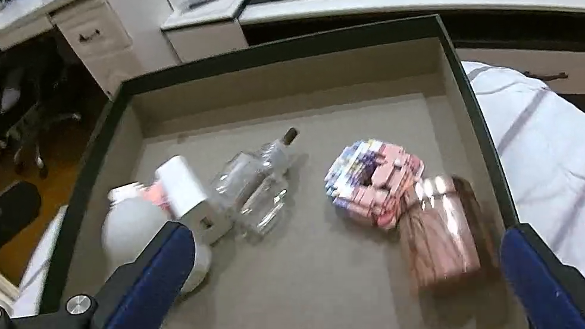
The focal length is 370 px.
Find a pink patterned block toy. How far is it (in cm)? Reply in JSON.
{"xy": [374, 172], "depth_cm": 21.6}
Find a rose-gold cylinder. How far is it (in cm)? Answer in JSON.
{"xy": [446, 242], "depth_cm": 16.0}
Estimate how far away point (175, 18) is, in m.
1.13
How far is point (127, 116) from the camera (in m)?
0.29
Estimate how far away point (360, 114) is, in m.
0.28
